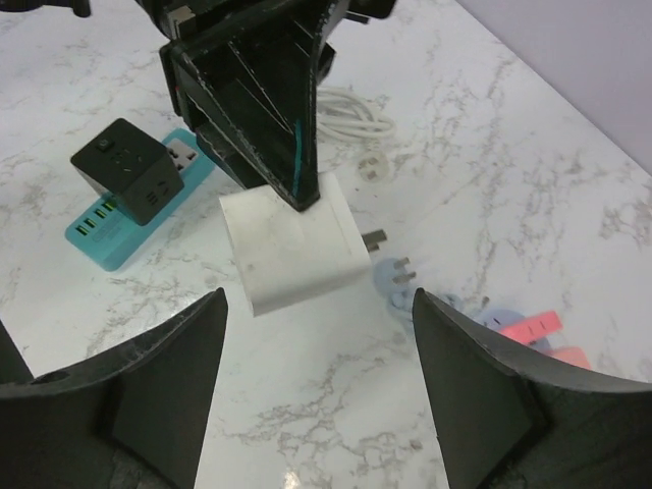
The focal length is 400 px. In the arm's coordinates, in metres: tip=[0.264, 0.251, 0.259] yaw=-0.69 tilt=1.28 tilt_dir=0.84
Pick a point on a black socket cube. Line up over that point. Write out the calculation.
Black socket cube: pixel (129, 168)
Where the gripper would land: (285, 372)
Error right in the image ~ -0.138 m
Error up in the image ~ 0.149 m
Image right, in the arm's axes = (cos(yaw), sin(yaw)) = (cos(-0.69), sin(-0.69)) = (0.771, -0.637)
Image up, in the arm's axes = (-sin(yaw), cos(yaw)) = (0.637, 0.771)
Move = error right * image right + error up * image up = -0.138 * (0.771, -0.637) + 0.149 * (0.637, 0.771) = (-0.011, 0.203) m
New position = tip + move = (0.264, 0.251) + (-0.011, 0.203) = (0.253, 0.454) m
Length of the move = sqrt((-0.011)**2 + 0.203**2) = 0.203 m
Lined up before moving (within 0.02 m)? 0.203 >= 0.02, so no
